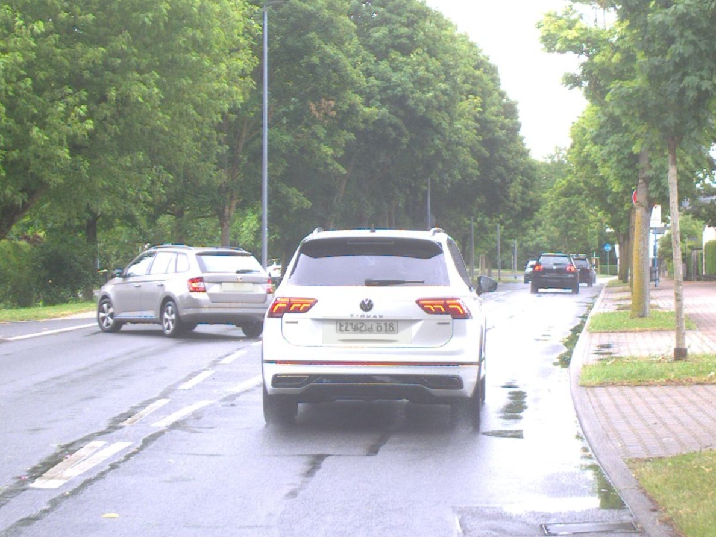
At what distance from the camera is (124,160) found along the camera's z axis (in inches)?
2046

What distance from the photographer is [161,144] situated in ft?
183

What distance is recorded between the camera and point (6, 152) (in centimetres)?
4443

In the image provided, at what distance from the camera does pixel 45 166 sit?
50.9 m

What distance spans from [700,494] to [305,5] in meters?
51.7

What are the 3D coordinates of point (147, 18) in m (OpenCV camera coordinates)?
(-5.18, -6.12, 50.83)

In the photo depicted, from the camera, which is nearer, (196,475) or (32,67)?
(196,475)

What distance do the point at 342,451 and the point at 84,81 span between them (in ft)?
115

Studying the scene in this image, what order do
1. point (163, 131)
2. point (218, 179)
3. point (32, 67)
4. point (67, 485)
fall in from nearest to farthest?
1. point (67, 485)
2. point (32, 67)
3. point (163, 131)
4. point (218, 179)

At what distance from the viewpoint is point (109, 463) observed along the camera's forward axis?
13.8 meters

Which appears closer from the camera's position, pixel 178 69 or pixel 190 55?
pixel 178 69

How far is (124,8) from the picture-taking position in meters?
50.5

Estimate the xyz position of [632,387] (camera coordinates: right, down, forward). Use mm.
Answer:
(2814, 1215, 21243)

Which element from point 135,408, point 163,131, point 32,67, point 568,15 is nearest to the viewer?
point 135,408

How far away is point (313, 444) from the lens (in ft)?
51.9

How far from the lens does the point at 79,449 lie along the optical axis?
14.9 meters

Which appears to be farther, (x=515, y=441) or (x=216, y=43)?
(x=216, y=43)

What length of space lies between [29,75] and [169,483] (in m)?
37.6

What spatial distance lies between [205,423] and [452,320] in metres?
2.21

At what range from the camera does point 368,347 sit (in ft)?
52.5

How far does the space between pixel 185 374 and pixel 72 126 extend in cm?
2696

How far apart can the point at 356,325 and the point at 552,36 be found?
70.8 feet

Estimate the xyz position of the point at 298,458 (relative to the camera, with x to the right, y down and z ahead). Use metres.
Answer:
(-0.47, 1.47, 16.08)
